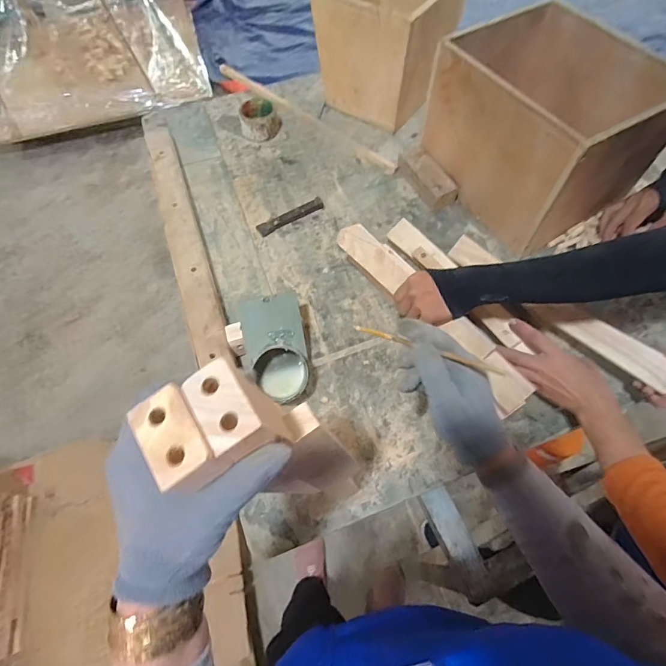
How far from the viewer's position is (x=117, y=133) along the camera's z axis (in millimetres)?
2317

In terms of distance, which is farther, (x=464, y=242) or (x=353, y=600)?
(x=353, y=600)

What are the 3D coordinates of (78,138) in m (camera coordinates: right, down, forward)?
(-1.454, -1.114, 2.303)

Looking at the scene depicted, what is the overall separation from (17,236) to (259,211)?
1805 millimetres

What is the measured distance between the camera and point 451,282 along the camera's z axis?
54.4 cm

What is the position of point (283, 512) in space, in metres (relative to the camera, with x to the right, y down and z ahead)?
(-0.068, 0.248, 0.557)

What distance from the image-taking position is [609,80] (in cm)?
68.3

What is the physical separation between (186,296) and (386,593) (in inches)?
40.39

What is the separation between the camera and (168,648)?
23.7 cm

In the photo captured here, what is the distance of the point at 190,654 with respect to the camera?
0.826ft

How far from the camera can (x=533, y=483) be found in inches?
13.29

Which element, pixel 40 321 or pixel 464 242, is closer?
pixel 464 242

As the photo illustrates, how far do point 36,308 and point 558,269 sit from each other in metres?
1.977

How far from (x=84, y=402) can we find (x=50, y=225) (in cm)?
103.5

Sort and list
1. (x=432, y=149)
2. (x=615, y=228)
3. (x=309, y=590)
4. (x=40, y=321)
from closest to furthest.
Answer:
(x=615, y=228), (x=432, y=149), (x=309, y=590), (x=40, y=321)

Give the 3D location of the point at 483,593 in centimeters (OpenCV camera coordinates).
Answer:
(20.0, 34.4, 53.2)

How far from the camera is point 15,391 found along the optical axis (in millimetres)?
1522

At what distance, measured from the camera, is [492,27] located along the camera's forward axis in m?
0.692

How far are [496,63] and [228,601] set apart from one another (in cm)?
136.3

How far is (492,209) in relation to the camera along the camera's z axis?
0.749 meters

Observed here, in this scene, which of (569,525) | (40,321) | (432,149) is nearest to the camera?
(569,525)

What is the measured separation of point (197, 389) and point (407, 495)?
43.2 cm
